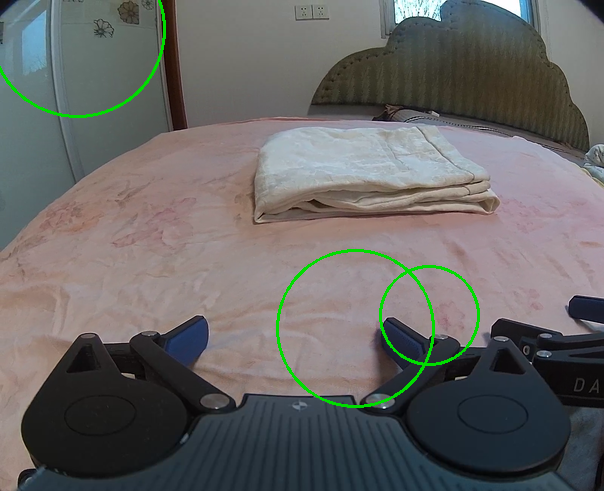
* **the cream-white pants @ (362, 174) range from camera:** 10.0 in
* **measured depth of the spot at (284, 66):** 50.3 in
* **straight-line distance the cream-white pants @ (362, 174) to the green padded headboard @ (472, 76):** 64.2 in
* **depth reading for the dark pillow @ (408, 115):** 45.4 in
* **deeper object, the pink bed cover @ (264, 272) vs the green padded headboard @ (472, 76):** The green padded headboard
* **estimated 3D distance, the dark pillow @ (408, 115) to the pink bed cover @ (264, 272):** 50.4 in
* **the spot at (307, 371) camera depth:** 5.0 in
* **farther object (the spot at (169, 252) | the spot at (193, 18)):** The spot at (193, 18)
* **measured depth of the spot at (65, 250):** 8.3 in
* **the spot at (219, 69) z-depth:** 50.7 in
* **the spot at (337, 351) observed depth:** 5.4 in
